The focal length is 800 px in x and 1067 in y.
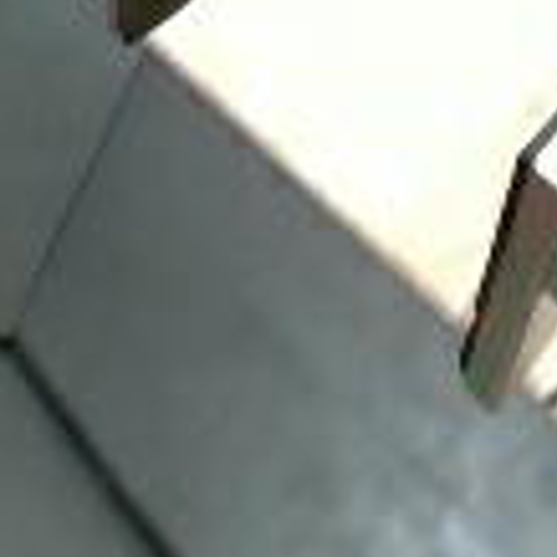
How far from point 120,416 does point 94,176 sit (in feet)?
0.498

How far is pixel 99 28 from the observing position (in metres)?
0.584

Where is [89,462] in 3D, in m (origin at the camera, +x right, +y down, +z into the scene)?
(-0.109, 0.079, 0.454)

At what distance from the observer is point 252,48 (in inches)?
26.37

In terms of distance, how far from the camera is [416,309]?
0.494 m

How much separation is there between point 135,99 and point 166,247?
0.115 meters

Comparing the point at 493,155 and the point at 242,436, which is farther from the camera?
the point at 493,155

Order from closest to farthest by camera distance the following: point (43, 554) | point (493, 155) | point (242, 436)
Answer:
point (43, 554) < point (242, 436) < point (493, 155)

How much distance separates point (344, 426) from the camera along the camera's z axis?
454 mm

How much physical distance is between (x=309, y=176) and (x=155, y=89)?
130 mm

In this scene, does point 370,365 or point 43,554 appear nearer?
point 43,554

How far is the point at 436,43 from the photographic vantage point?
23.66 inches

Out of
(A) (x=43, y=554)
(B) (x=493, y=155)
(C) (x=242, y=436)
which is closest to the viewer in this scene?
(A) (x=43, y=554)

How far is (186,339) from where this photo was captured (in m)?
0.485

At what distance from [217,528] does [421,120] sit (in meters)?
0.295

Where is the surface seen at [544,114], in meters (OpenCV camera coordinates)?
(0.184, -0.085, 0.564)

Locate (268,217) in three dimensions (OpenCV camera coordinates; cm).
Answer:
(-0.7, -3.0, 53.3)

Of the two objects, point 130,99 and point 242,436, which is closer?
point 242,436

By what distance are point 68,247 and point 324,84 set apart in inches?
9.12

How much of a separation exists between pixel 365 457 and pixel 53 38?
0.299 m

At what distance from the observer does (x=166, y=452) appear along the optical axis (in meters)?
0.447

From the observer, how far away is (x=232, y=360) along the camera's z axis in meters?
0.476

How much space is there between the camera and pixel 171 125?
1.894ft
